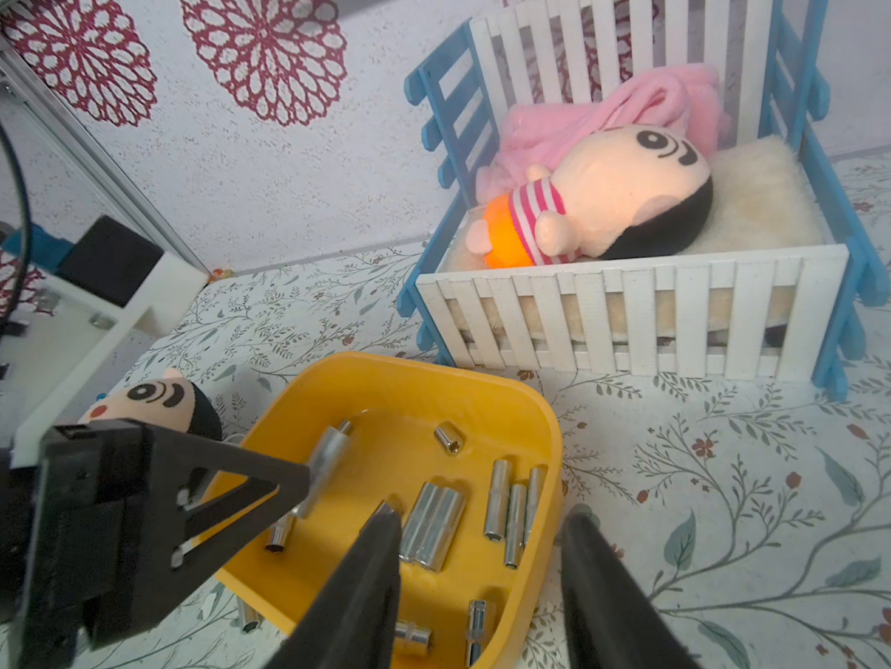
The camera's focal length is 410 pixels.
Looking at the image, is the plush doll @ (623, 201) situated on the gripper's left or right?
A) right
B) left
A)
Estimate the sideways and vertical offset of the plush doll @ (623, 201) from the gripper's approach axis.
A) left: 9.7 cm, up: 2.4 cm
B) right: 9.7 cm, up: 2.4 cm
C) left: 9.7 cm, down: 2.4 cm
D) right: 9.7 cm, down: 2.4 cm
B)
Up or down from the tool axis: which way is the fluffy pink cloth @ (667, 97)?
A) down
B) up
B)
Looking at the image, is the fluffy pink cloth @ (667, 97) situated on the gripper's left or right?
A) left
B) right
B)
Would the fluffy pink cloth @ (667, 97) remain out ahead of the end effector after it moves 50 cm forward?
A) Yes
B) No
B)
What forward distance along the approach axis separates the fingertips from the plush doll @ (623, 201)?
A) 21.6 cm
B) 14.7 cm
A)
